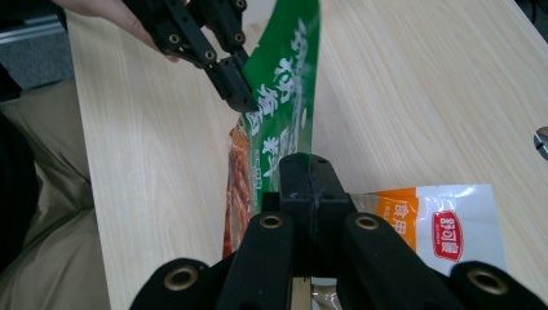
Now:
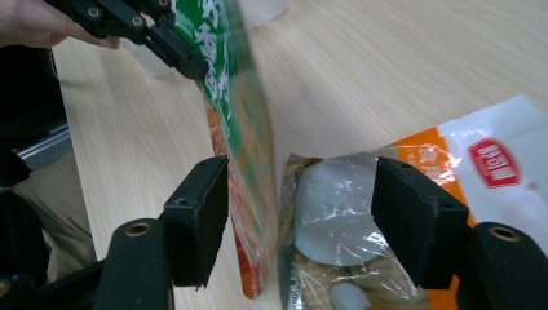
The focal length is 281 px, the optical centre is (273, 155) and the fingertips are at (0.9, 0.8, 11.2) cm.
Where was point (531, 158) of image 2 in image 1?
[473, 244]
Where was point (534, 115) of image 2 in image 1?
[491, 208]
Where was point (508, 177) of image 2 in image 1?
[452, 253]
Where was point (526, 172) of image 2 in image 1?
[464, 254]
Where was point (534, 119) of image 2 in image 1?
[490, 212]
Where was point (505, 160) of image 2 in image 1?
[455, 237]
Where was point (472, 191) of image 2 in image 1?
[423, 252]
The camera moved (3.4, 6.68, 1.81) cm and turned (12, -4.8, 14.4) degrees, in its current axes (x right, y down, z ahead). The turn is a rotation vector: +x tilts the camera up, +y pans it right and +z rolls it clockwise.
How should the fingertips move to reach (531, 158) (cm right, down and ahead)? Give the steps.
Match in image 1: (473, 244)
Lens distortion: small
With the camera's turn undone = (473, 244) rotated by (-12, 4.8, -14.4) degrees = (555, 257)
Shift in y = 257 - 158 = 99 px
Pixels from centre = 257 - 155 = 102 px
Depth = (focal length * move down - pixels from centre * move ahead) / shift = (281 * 6.68 - 102 * 1.81) / 99 = (1877.08 - 184.62) / 99 = 1692.46 / 99 = 17.1 cm
Right of the camera ~ 15.9 cm
Down from the camera ~ 0.1 cm
From the fingertips = (right, down, depth) - fingertips = (15.9, 0.1, 17.1) - (0.9, 0.8, 11.2) = (15.0, -0.7, 5.9) cm
If I closed now, would that point be between the fingertips? no
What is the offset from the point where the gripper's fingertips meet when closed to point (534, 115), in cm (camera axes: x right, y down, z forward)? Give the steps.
Match in image 1: (491, 208)
Lens distortion: small
With the camera's turn undone = (491, 208) rotated by (-12, 4.8, -14.4) degrees = (558, 210)
Shift in y = 210 - 115 = 95 px
Pixels from centre = 210 - 155 = 55 px
Depth = (focal length * move down - pixels from centre * move ahead) / shift = (281 * 6.68 - 55 * 1.81) / 95 = (1877.08 - 99.55) / 95 = 1777.53 / 95 = 18.7 cm
Right of the camera = (x - centre x) * depth / focal length = (534 - 273) * 18.7 / 281 = 17.4 cm
Down from the camera = (y - centre y) * depth / focal length = (115 - 155) * 18.7 / 281 = -2.7 cm
From the fingertips = (right, down, depth) - fingertips = (17.4, -2.7, 18.7) - (0.9, 0.8, 11.2) = (16.5, -3.5, 7.5) cm
If I closed now, would that point be between the fingertips? no
